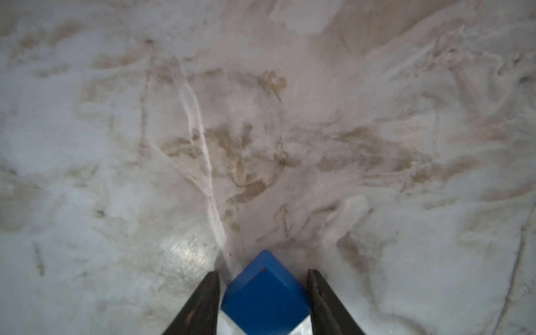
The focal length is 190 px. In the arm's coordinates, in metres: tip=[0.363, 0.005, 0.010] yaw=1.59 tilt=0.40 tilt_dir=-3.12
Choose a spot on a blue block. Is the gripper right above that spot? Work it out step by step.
Blue block: pixel (265, 303)
Spot straight below the gripper: (263, 285)
Gap right in the image ≈ 0.001 m
Gap up in the image ≈ -0.001 m
Image right, in the arm's axes = (cos(yaw), sin(yaw)) = (cos(1.59), sin(1.59)) = (-0.019, 1.000)
Image up, in the arm's axes = (-sin(yaw), cos(yaw)) = (-1.000, -0.019)
Move = gap right · image right + gap up · image up = 0.001 · (-0.019, 1.000) + (-0.001) · (-1.000, -0.019) = (0.001, 0.001) m
New position = tip + move = (0.363, 0.005) + (0.001, 0.001) = (0.364, 0.006) m
Distance to move = √(0.001² + 0.001²) = 0.001 m
Lined up (within 0.02 m)? 0.001 < 0.02, so yes
